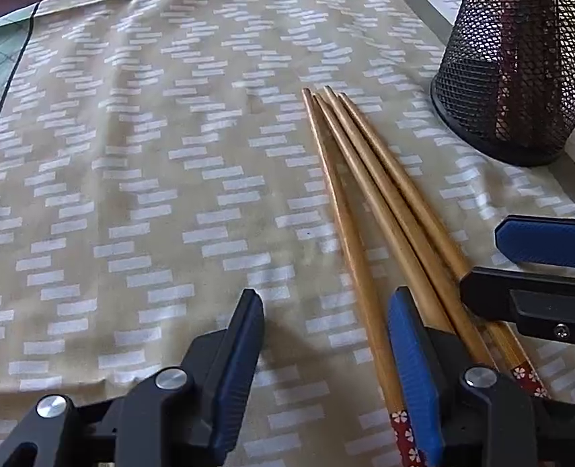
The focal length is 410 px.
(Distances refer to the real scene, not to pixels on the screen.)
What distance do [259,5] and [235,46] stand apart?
53mm

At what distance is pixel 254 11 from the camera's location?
235mm

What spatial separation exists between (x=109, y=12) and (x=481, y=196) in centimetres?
25.2

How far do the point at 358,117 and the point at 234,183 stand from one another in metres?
0.07

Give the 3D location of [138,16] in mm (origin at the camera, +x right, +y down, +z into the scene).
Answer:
(-98, -135, 226)

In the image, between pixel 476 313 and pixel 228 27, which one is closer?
pixel 476 313

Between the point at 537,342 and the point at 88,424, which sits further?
the point at 537,342

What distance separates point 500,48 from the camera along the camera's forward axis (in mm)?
141

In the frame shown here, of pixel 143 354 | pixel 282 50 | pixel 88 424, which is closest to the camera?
pixel 88 424

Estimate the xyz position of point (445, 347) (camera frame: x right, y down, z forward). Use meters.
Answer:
(0.036, 0.027, 0.090)

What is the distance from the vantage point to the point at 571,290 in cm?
9.6

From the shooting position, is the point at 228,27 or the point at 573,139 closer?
the point at 573,139

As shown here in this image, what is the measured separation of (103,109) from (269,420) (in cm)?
15.4

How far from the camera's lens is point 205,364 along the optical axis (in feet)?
0.29

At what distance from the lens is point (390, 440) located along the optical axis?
0.362 feet

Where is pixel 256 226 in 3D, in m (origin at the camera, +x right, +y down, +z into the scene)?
(-0.011, -0.003, 0.150)

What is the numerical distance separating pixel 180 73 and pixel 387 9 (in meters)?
0.15

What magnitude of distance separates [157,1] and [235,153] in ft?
0.50

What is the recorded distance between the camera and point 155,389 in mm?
77

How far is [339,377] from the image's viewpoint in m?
0.12

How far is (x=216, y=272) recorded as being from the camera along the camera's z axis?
0.456 feet

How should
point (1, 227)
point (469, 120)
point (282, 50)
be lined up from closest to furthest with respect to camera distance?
point (1, 227)
point (469, 120)
point (282, 50)

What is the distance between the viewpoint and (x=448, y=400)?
0.241 feet
